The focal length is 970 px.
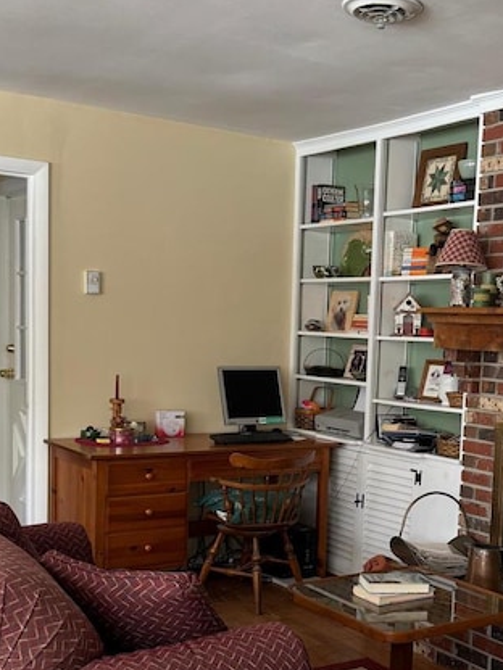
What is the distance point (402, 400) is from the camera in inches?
186

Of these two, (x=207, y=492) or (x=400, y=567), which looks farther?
(x=207, y=492)

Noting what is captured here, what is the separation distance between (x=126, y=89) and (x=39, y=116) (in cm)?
53

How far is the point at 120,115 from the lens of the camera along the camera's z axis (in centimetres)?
497

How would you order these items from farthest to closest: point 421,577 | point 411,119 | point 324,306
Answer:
point 324,306 > point 411,119 > point 421,577

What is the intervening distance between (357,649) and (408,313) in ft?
5.51

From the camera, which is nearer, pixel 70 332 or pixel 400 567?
pixel 400 567

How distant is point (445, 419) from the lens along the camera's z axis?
4.74m

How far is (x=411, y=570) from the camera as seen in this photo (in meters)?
3.23

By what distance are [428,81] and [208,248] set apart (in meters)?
1.70

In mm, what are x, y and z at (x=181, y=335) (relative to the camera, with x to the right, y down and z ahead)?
(-364, 12, 5207)

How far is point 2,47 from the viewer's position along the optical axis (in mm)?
3917

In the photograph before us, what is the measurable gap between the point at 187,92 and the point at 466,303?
155cm

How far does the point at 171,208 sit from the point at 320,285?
0.96m

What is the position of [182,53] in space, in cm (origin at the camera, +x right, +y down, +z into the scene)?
(-25, -105, 381)

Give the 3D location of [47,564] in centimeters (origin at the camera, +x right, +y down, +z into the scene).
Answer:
(-50, 57, 239)

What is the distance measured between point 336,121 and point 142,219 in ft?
3.57

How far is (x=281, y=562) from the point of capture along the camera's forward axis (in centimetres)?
473

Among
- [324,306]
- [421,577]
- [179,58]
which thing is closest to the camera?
[421,577]

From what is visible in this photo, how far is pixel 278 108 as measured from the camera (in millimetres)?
4642

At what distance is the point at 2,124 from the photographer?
4.70 metres

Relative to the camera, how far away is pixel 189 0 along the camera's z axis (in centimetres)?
318

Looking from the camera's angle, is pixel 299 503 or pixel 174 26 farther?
pixel 299 503
